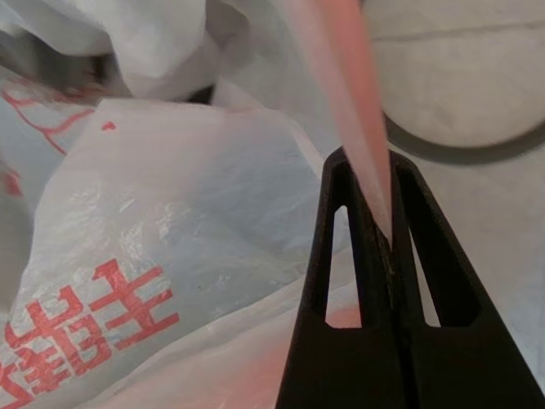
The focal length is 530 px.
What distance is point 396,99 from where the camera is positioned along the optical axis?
526 millimetres

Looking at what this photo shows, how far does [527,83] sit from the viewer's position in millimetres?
493

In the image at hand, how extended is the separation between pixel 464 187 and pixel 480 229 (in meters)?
0.059

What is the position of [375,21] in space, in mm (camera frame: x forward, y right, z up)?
(492, 99, 176)

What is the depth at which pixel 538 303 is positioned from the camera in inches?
24.33

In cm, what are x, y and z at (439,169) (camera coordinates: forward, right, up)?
(55.7, 18.1, 3.8)

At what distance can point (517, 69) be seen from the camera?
0.488 metres

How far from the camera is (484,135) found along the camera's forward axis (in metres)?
0.530

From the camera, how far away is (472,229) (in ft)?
1.925

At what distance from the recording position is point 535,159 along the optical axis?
52.9 centimetres

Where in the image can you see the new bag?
(133, 281)

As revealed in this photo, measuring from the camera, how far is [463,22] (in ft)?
1.559
